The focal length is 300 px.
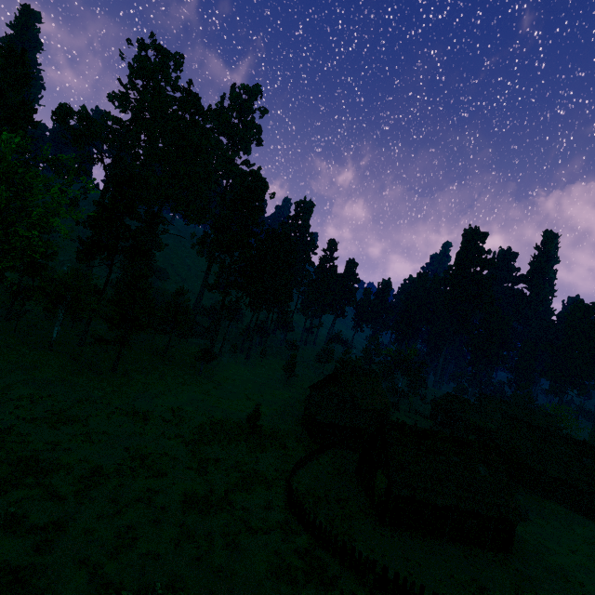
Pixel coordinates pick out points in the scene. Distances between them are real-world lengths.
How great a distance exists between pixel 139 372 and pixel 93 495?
23.7 metres

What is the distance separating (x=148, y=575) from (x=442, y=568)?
833 inches

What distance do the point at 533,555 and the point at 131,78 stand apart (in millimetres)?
87186

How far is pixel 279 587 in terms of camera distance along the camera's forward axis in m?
14.7

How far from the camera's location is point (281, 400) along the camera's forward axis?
46938 millimetres

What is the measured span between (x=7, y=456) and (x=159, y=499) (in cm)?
1055

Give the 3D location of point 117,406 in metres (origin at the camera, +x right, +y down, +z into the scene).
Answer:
(-19.41, 11.78, 32.09)

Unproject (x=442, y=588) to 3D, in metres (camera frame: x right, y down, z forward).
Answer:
(10.20, 20.37, 20.86)

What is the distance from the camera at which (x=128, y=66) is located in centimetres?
5378

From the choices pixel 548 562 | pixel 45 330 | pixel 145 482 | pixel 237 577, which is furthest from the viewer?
pixel 45 330

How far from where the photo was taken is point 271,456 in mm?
30031

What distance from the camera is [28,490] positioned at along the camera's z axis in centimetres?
1792

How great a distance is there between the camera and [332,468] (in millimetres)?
32031

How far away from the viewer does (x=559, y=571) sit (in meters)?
25.1

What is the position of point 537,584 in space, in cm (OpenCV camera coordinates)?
(1890, 2255, 2339)

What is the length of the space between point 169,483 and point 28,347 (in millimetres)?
26354

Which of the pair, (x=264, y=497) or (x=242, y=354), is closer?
(x=264, y=497)

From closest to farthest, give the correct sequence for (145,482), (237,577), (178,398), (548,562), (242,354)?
(237,577) < (145,482) < (548,562) < (178,398) < (242,354)

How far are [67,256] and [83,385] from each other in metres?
56.7

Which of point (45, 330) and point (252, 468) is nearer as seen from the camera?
point (252, 468)

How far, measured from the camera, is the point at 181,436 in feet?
96.7

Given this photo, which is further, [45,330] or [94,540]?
[45,330]

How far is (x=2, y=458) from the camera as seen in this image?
65.0 ft
